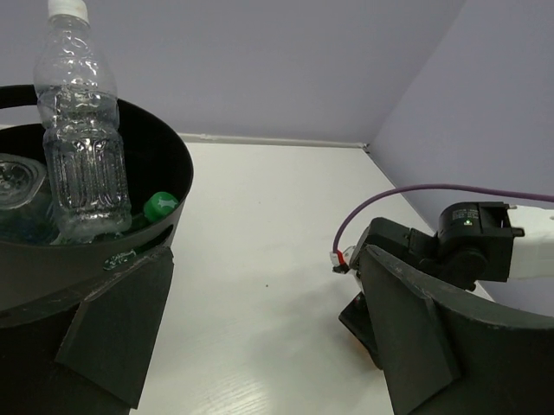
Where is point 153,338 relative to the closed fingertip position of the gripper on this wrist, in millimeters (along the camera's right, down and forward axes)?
(-43, 32, -20)

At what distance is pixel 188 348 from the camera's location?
440mm

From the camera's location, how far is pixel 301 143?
3.117 ft

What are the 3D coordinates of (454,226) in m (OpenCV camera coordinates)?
(0.179, 0.014, 0.345)

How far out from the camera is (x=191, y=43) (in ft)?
2.102

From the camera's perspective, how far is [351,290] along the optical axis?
2.013 feet

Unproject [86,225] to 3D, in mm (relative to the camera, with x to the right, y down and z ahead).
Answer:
(-165, 11, 286)

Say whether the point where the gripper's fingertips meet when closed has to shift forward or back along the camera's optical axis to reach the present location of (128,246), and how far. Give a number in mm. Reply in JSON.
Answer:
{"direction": "forward", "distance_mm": 110}

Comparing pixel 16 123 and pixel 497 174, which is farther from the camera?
pixel 497 174

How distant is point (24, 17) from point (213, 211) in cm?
41.2

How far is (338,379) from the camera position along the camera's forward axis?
485 millimetres

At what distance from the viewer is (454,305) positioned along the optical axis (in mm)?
77

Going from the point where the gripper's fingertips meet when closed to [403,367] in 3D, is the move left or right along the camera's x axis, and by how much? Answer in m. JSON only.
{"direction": "right", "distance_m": 0.042}

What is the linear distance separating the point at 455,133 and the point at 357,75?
298 mm

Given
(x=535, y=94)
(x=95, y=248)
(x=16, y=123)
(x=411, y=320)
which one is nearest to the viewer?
(x=411, y=320)

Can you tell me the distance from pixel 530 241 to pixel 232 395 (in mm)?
371

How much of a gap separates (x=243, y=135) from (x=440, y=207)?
0.570m

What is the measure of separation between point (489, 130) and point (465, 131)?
0.060 meters

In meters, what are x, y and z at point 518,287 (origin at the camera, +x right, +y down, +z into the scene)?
(0.552, 0.173, 0.772)

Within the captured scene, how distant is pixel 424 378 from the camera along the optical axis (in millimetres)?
83

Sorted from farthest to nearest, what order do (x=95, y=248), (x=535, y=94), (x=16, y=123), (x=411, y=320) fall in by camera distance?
1. (x=535, y=94)
2. (x=16, y=123)
3. (x=95, y=248)
4. (x=411, y=320)

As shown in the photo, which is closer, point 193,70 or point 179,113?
point 193,70

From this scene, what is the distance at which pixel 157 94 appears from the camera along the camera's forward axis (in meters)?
0.692

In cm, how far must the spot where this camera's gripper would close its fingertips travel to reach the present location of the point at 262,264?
44.1

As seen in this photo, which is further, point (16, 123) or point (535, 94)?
point (535, 94)

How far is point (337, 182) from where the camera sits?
86.2 centimetres

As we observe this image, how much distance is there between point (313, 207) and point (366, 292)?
61.6cm
